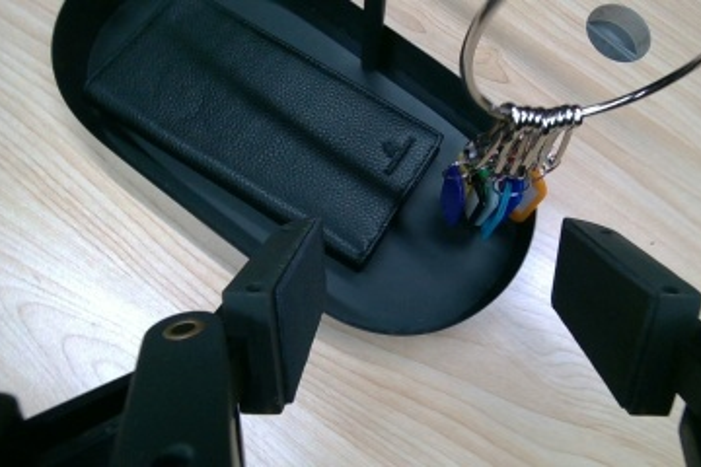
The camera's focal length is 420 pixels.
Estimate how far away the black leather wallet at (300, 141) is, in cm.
24.7
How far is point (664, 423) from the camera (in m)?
0.25
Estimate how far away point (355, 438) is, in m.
0.23
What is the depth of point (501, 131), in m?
0.18
